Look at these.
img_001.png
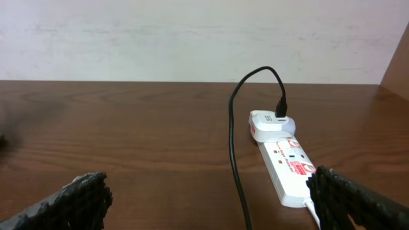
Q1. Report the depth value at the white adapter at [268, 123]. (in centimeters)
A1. 33.5 centimetres

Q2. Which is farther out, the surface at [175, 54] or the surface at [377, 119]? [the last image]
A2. the surface at [175, 54]

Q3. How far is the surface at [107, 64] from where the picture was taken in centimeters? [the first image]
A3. 59.2 centimetres

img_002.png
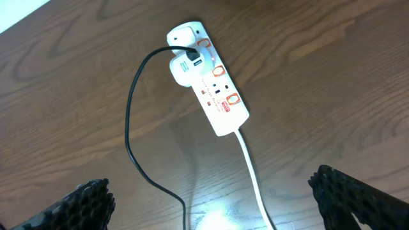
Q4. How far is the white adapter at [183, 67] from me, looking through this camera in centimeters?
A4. 32.6 centimetres

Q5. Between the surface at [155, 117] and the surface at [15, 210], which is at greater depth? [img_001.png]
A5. the surface at [155, 117]

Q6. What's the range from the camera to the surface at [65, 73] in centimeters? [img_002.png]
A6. 43.0 centimetres

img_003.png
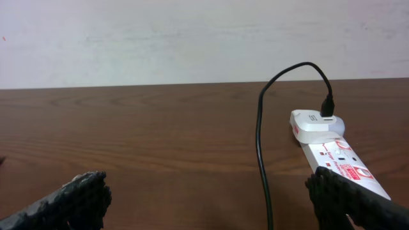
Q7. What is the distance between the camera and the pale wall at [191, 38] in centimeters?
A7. 56.2 centimetres

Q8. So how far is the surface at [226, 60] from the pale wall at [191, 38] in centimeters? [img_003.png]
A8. 11.1 centimetres

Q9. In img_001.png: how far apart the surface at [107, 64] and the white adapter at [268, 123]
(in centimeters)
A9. 48.5 centimetres

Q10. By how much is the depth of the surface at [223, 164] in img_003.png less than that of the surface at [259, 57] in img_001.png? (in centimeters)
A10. 25.6 centimetres

